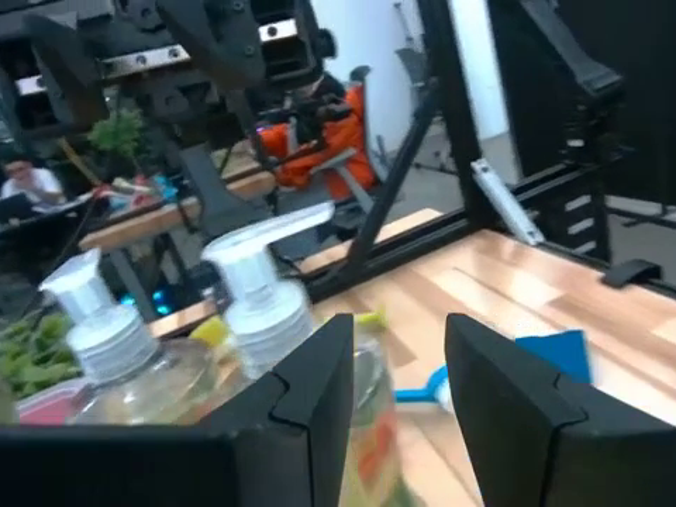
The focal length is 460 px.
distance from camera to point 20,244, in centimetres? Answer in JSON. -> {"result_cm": 346}
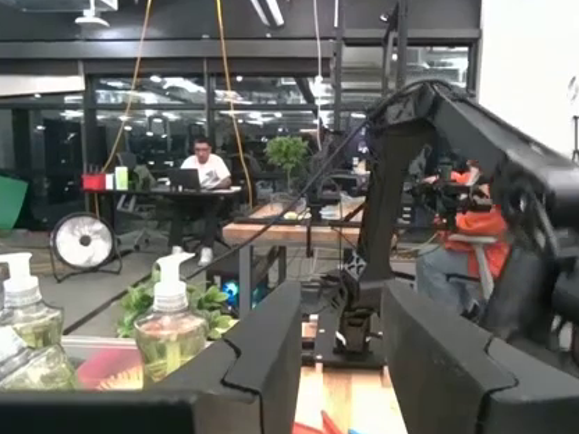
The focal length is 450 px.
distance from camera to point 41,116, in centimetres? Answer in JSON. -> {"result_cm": 500}
